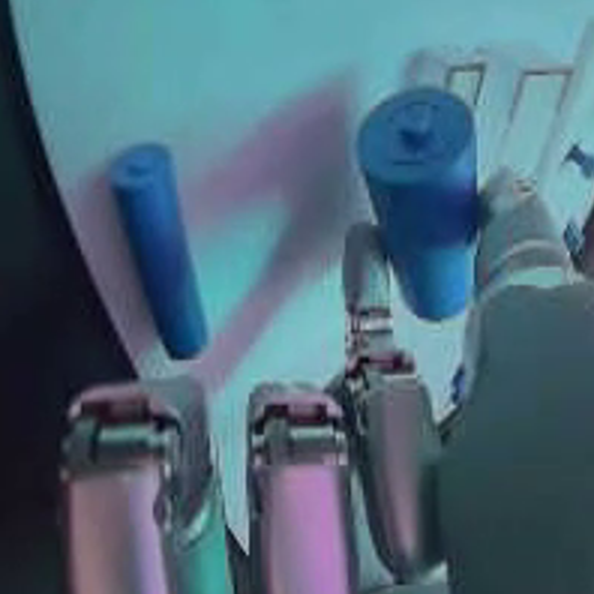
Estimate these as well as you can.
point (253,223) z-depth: 13.3 cm
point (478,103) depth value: 13.3 cm
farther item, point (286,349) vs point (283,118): point (286,349)
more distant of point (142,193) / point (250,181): point (250,181)
